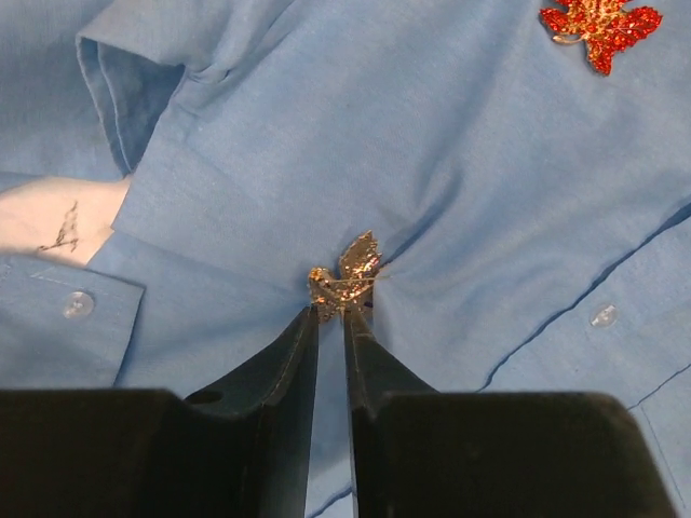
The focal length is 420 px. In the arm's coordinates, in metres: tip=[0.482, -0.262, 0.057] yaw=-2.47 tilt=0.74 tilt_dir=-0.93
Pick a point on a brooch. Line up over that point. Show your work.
Brooch: at (332, 294)
Where the gripper would land: (330, 305)
Offset right in the image ≈ 0.001 m
Offset up in the image ≈ 0.004 m
Image right, in the arm's axes = (cos(yaw), sin(yaw)) = (cos(-2.47), sin(-2.47)) = (-0.783, -0.622)
Image up, in the arm's axes = (-sin(yaw), cos(yaw)) = (0.622, -0.783)
Move = offset right × image right + offset up × image up = 0.001 × (-0.783, -0.622) + 0.004 × (0.622, -0.783) = (0.002, -0.004) m
New position = tip + move = (0.482, -0.262) + (0.002, -0.004) = (0.484, -0.266) m
Distance to move = √(0.002² + (-0.004)²) = 0.004 m
Lined up already (within 0.02 m)? 0.004 < 0.02, so yes
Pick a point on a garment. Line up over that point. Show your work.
Garment: at (516, 180)
Where the gripper would land: (330, 305)
Offset right in the image ≈ 0.075 m
Offset up in the image ≈ 0.049 m
Image right, in the arm's axes = (cos(yaw), sin(yaw)) = (cos(-2.47), sin(-2.47)) = (-0.783, -0.622)
Image up, in the arm's axes = (-sin(yaw), cos(yaw)) = (0.622, -0.783)
Move = offset right × image right + offset up × image up = 0.075 × (-0.783, -0.622) + 0.049 × (0.622, -0.783) = (-0.028, -0.085) m
New position = tip + move = (0.482, -0.262) + (-0.028, -0.085) = (0.454, -0.347) m
Distance to move = √((-0.028)² + (-0.085)²) = 0.089 m
Lined up already (within 0.02 m)? 0.089 ≥ 0.02, so no
